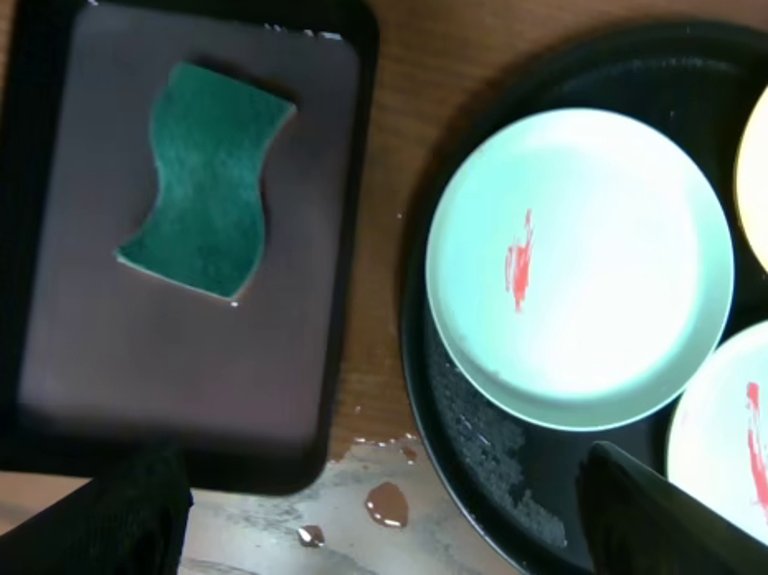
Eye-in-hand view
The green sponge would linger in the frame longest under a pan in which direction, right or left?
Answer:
Left
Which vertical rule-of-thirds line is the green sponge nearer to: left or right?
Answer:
Left
